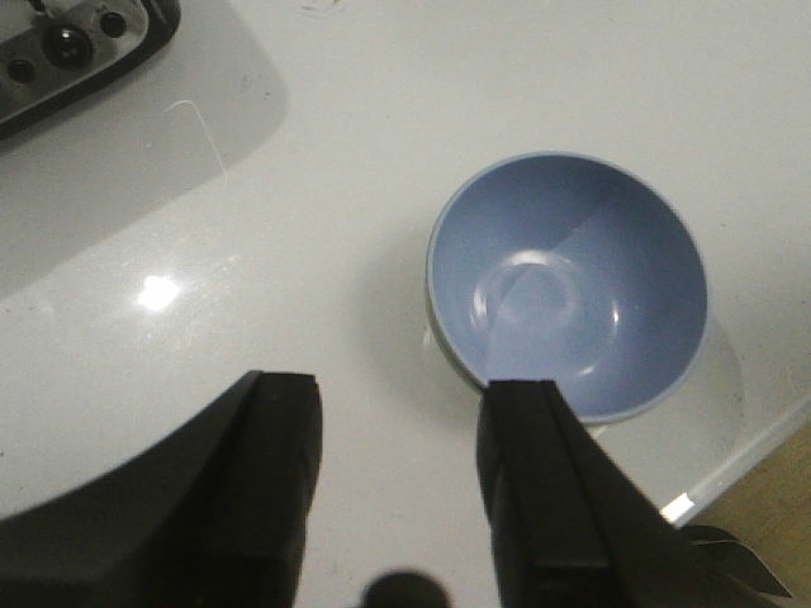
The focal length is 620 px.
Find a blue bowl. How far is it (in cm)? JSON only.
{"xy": [567, 279], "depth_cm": 34.6}
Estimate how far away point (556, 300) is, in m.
0.343
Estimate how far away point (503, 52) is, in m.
0.430
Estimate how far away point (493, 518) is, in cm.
9.7
